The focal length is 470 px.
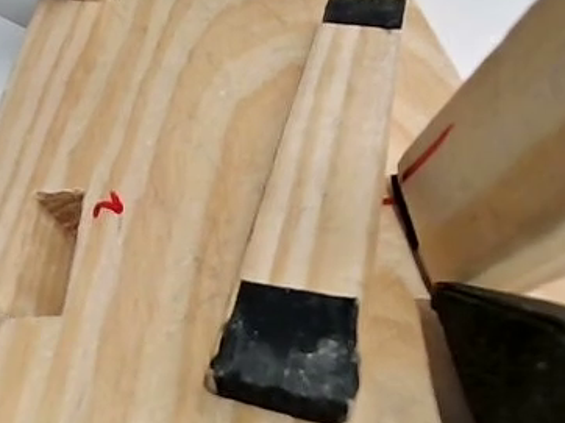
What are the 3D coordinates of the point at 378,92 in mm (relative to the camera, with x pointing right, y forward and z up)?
(24, 133, 30)

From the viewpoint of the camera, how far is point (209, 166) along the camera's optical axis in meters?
0.12

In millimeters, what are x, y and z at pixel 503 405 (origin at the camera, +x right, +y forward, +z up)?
(33, 74, -29)

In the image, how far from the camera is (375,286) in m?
0.10

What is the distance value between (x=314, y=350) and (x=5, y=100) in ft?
0.41

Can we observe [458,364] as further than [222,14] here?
No

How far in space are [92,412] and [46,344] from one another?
0.062 ft

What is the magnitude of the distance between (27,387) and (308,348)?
0.179ft

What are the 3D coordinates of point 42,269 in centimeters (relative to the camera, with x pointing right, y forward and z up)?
(-6.0, 11.0, -1.4)

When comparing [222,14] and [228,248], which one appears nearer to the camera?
[228,248]

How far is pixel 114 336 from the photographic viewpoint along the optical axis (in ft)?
0.30

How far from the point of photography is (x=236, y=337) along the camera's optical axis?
8.3 cm

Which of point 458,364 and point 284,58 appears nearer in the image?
point 458,364

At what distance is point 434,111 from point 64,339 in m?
0.12

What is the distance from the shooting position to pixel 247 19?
0.17m

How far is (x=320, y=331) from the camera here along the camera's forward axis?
0.09 meters

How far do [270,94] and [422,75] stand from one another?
4.6 cm

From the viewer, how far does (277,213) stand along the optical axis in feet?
0.34

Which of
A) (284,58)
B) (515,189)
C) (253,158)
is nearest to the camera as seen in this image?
(515,189)

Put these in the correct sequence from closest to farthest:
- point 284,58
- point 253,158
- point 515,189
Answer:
point 515,189, point 253,158, point 284,58

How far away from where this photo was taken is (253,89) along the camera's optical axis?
0.15 metres

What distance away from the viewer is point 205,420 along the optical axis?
0.08 meters

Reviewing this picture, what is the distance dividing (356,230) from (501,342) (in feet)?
0.12
